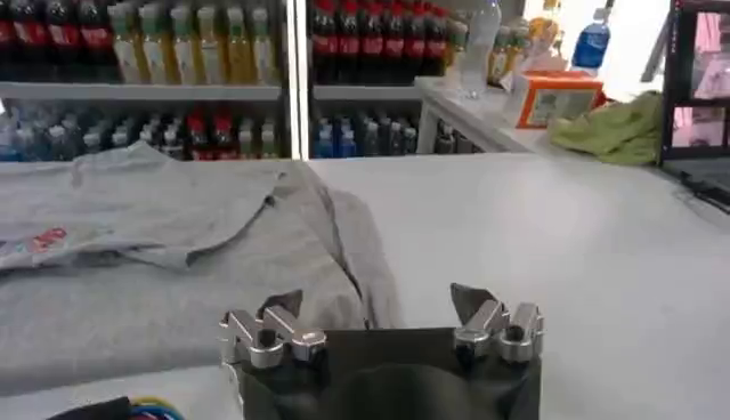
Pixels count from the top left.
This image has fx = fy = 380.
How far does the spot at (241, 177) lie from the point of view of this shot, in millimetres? approximately 427 mm
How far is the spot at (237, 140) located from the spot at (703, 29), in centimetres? approximately 110.6 cm
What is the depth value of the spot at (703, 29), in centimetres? approximately 52.7 cm
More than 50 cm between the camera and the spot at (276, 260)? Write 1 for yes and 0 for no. 0
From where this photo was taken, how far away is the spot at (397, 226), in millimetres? approximately 363 mm
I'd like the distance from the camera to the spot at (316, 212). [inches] approximately 14.8 in
